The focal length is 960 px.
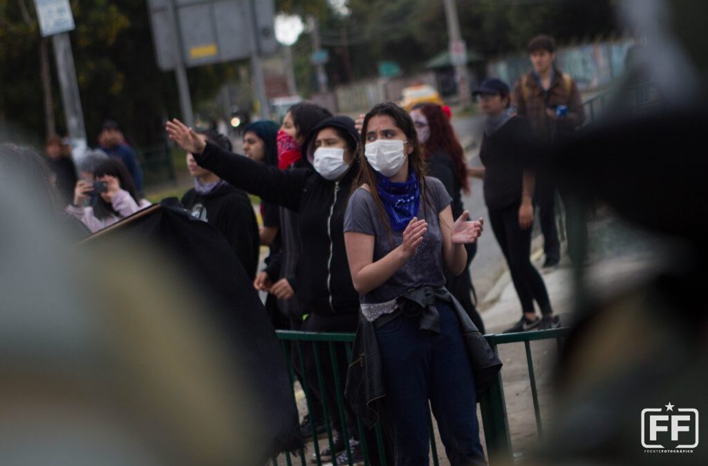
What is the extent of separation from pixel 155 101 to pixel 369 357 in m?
22.6

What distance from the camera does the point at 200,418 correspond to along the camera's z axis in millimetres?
1864

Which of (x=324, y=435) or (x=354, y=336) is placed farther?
(x=324, y=435)

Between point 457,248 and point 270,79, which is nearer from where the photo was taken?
point 457,248

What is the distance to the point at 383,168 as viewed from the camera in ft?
12.3

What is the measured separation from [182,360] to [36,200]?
42cm

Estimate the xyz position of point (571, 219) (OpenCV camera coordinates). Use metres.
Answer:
(0.19, -0.01, 0.82)

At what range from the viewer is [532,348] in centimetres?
301

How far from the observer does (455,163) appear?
5.45m

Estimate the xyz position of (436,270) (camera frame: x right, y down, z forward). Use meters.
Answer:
(0.32, 0.15, 3.67)

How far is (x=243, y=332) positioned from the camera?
2428 millimetres

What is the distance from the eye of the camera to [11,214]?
1586mm

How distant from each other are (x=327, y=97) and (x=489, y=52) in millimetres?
62040

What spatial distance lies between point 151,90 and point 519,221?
65.1 ft

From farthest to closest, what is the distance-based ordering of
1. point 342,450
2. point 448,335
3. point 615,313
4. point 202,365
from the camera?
point 342,450 → point 448,335 → point 202,365 → point 615,313

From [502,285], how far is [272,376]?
6.70 metres

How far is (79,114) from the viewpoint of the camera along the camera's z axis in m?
13.4

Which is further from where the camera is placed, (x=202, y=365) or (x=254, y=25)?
(x=254, y=25)

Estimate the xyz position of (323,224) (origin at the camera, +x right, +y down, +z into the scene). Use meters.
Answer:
(-0.14, -0.04, 4.25)

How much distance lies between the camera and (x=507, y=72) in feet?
7.73

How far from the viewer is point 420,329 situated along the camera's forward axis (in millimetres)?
3539

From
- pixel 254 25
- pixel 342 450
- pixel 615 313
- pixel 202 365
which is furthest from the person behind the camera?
pixel 254 25

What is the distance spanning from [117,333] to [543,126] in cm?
108
